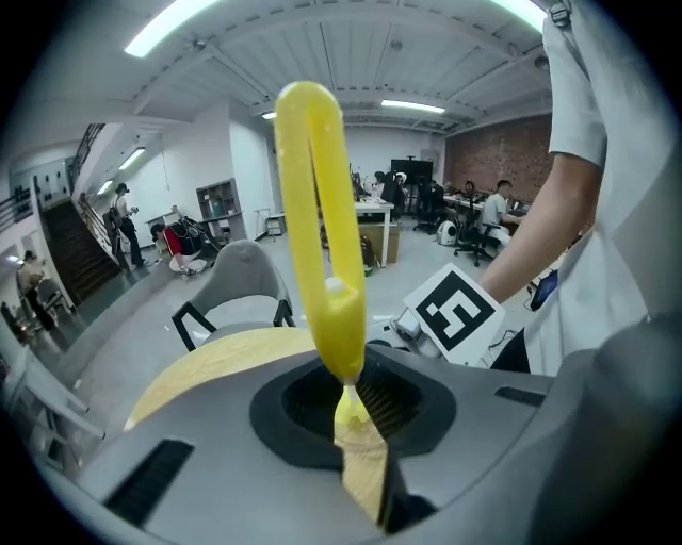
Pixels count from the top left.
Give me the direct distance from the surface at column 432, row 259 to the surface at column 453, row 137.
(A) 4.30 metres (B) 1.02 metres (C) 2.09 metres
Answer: A
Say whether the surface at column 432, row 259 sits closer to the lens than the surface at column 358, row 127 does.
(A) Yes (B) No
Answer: A
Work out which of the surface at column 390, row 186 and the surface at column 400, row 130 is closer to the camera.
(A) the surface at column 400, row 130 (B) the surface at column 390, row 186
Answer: B
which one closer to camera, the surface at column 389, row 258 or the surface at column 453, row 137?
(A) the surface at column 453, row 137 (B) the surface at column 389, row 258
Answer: B
